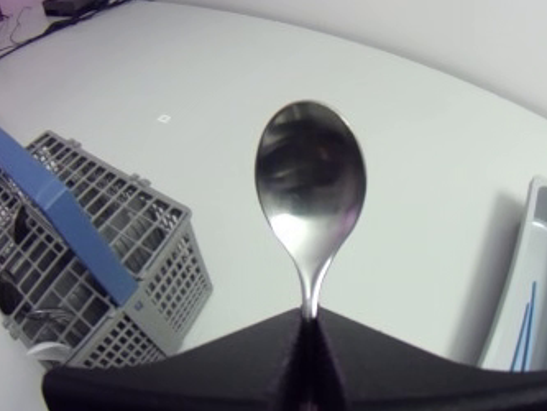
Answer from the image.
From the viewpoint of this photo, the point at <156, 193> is 26.9 cm away.
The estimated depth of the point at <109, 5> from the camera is 89.4 cm.
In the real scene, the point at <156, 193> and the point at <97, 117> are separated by 36.3 cm, point to point.
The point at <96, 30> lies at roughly 79.9 cm from the camera.
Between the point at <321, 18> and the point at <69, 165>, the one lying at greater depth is the point at <321, 18>.
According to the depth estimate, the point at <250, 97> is 54.8 cm from the camera.
